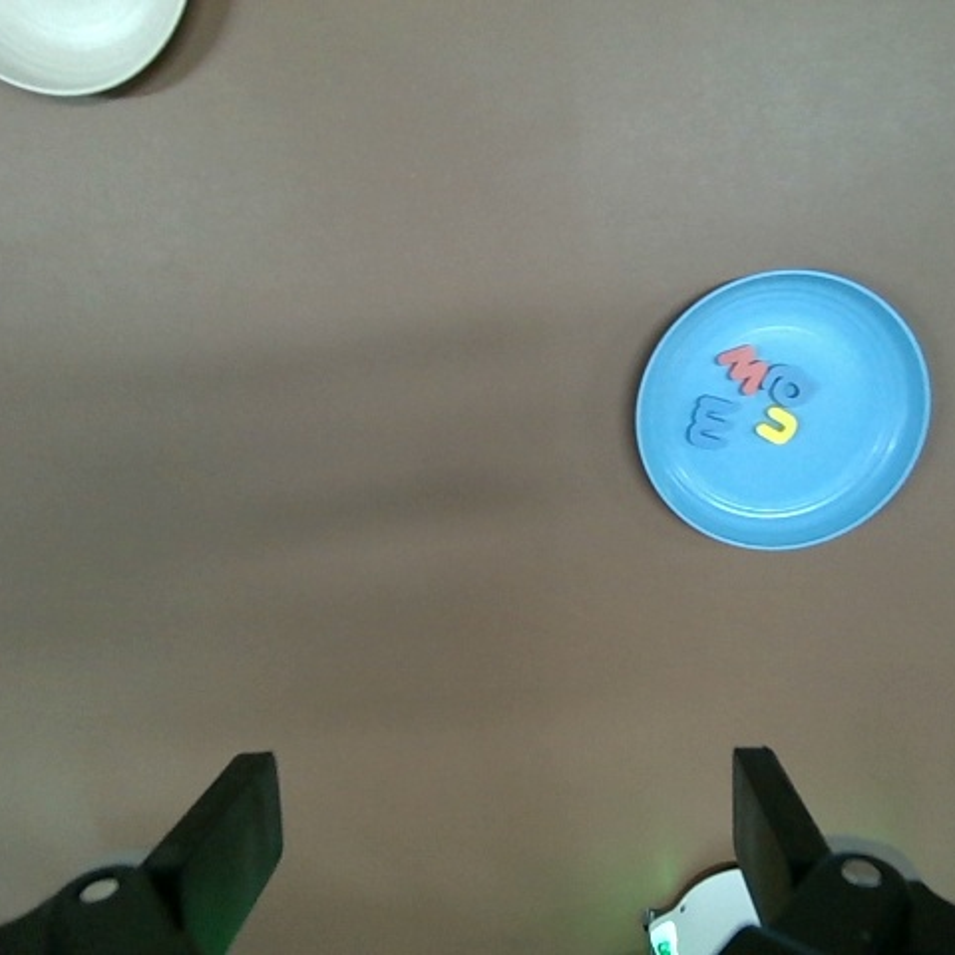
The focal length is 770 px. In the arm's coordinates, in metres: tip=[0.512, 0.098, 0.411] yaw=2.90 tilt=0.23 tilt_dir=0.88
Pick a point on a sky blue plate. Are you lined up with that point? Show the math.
Sky blue plate: at (782, 416)
Spot straight below the gripper: (596, 382)
Offset right in the image ≈ 0.132 m
Offset up in the image ≈ -0.022 m
Image right, in the arm's axes = (cos(yaw), sin(yaw)) = (cos(2.90), sin(2.90)) = (-0.971, 0.239)
Image up, in the arm's axes = (-sin(yaw), cos(yaw)) = (-0.239, -0.971)
Move = offset right * image right + offset up * image up = 0.132 * (-0.971, 0.239) + (-0.022) * (-0.239, -0.971) = (-0.123, 0.053) m
Target = tip + move = (0.512, 0.098) + (-0.123, 0.053) = (0.389, 0.151) m
Length of the move = sqrt((-0.123)^2 + 0.053^2) = 0.134 m
Lined up (within 0.02 m)? 0.134 >= 0.02, so no
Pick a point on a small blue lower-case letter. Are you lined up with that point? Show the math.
Small blue lower-case letter: at (707, 432)
Spot straight below the gripper: (596, 382)
Offset right in the image ≈ 0.080 m
Offset up in the image ≈ -0.035 m
Image right, in the arm's axes = (cos(yaw), sin(yaw)) = (cos(2.90), sin(2.90)) = (-0.971, 0.239)
Image up, in the arm's axes = (-sin(yaw), cos(yaw)) = (-0.239, -0.971)
Move = offset right * image right + offset up * image up = 0.080 * (-0.971, 0.239) + (-0.035) * (-0.239, -0.971) = (-0.069, 0.053) m
Target = tip + move = (0.512, 0.098) + (-0.069, 0.053) = (0.443, 0.151) m
Length of the move = sqrt((-0.069)^2 + 0.053^2) = 0.087 m
Lined up (within 0.02 m)? 0.087 >= 0.02, so no
